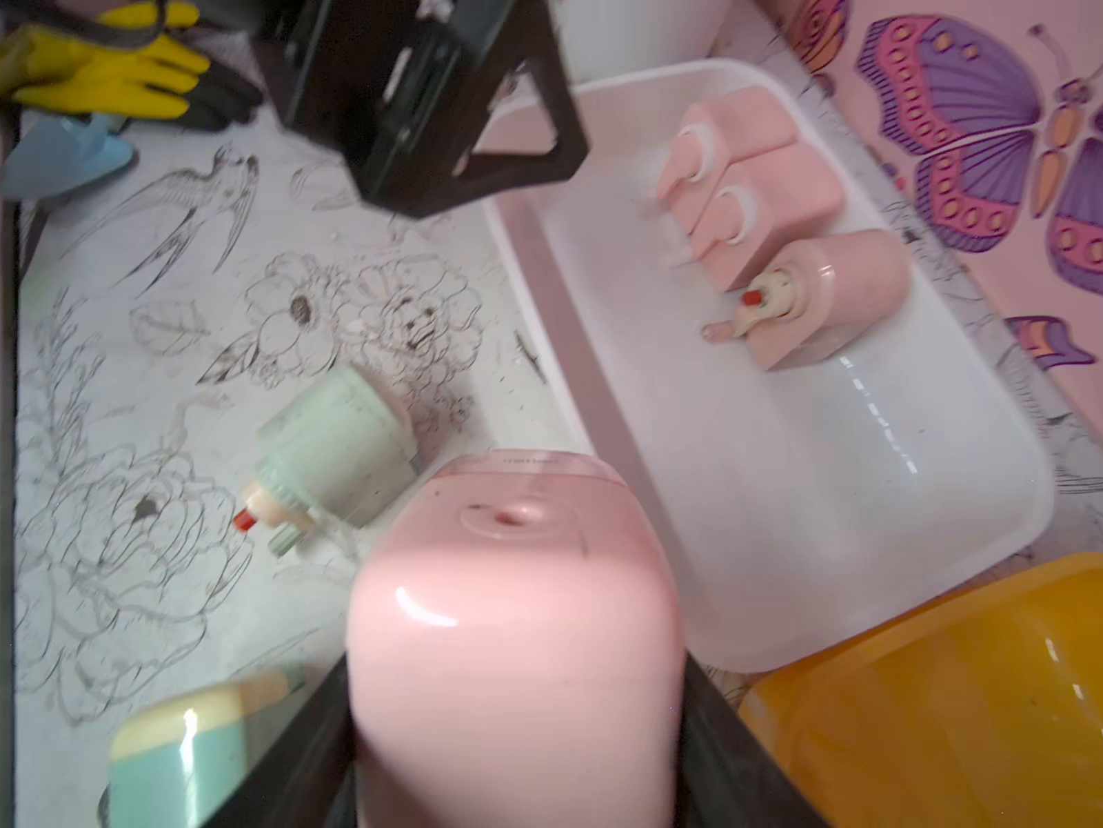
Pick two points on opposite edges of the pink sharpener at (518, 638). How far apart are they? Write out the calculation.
True span ≈ 5.0 cm
Opposite edges: (347, 638), (682, 638)
Apparent span = 682 − 347 = 335 px
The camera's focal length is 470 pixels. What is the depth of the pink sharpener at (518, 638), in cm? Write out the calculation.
Depth = focal length × true span ÷ apparent span = 470 × 5.0 ÷ 335 = 7.0 cm
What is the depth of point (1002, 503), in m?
0.259
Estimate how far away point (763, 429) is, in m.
0.329
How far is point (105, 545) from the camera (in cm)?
27.9
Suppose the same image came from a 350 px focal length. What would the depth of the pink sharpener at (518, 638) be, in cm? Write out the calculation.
Depth = focal length × true span ÷ apparent span = 350 × 5.0 ÷ 335 = 5.2 cm
